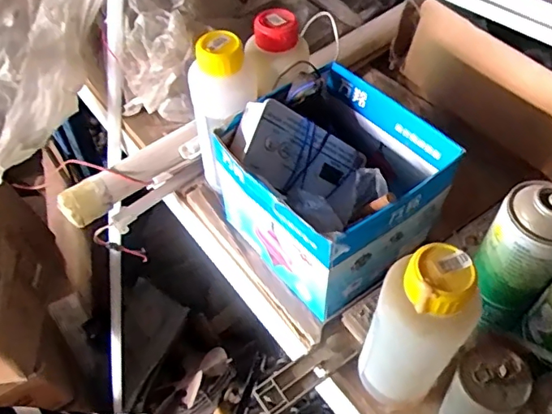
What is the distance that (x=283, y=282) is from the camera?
1.779 ft

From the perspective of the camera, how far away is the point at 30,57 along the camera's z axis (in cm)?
60.4

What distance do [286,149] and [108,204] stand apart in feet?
0.754

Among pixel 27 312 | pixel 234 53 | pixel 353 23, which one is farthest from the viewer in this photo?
pixel 27 312

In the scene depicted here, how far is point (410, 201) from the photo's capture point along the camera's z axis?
17.16 inches

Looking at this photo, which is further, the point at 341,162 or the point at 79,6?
the point at 79,6

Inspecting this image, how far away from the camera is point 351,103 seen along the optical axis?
52.7cm

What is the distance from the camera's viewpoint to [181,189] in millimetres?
619

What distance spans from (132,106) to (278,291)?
31.3 centimetres

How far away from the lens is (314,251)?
0.425m

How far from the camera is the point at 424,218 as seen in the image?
49.0 centimetres

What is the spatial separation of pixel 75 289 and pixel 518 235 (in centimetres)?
150.6

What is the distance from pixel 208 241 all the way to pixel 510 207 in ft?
1.148

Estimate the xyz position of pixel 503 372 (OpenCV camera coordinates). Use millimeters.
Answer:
(164, 119, 366)

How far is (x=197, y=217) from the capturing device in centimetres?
62.1

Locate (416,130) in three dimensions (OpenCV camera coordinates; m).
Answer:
(0.133, -0.073, 0.485)

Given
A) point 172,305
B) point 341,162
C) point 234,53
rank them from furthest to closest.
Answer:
point 172,305
point 341,162
point 234,53

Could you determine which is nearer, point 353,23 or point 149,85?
point 149,85

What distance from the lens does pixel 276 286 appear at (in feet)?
1.788

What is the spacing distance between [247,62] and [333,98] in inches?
3.79

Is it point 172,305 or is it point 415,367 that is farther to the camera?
point 172,305

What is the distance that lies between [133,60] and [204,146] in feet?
0.507

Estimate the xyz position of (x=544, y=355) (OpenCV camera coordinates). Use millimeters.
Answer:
(182, 101, 347)
